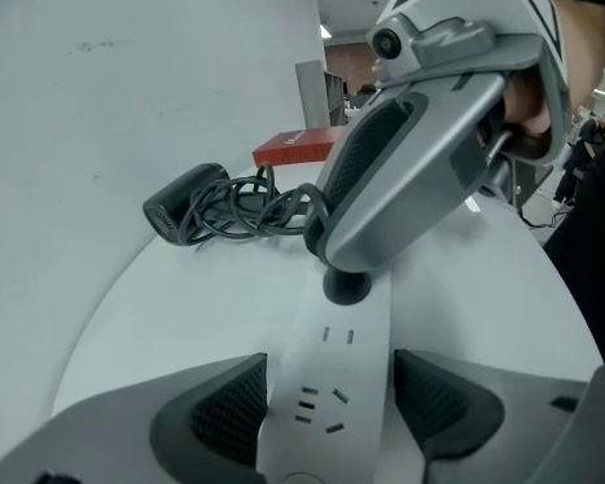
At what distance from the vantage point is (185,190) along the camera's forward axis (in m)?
0.219

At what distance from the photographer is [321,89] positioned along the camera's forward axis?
87.0 cm

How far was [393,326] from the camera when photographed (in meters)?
0.115

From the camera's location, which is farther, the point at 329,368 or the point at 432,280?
the point at 432,280

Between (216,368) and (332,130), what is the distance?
499mm

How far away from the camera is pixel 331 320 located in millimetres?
92

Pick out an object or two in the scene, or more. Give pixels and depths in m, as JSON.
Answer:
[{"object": "power strip", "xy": [331, 346], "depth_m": 0.084}]

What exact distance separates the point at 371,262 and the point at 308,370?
5.7 centimetres

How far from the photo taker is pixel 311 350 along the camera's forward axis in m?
0.085

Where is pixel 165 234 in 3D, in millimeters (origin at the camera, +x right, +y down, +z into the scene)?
(-175, -12, 226)

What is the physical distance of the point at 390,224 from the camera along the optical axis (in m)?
0.070

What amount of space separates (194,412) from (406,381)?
7.9cm

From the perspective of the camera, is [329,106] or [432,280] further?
[329,106]

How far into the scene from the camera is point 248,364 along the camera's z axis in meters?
0.071

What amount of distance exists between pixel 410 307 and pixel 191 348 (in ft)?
0.560

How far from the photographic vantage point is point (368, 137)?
94 mm

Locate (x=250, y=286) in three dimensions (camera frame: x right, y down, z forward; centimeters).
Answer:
(-4.6, 3.9, 16.9)

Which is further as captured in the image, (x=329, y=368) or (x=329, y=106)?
(x=329, y=106)
